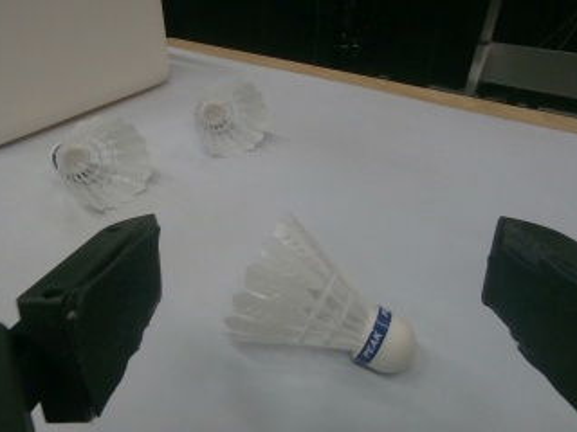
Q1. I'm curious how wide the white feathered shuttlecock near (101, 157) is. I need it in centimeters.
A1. 6.0

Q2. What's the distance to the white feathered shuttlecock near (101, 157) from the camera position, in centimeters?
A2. 27.9

